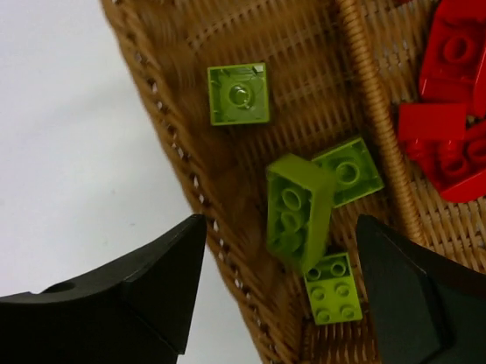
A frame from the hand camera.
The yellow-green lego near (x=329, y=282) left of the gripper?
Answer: no
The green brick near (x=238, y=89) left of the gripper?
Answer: yes
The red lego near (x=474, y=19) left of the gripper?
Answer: no
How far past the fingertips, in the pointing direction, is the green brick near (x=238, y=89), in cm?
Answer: about 8.0 cm
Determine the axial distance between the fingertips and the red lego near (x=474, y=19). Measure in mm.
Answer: about 82 mm
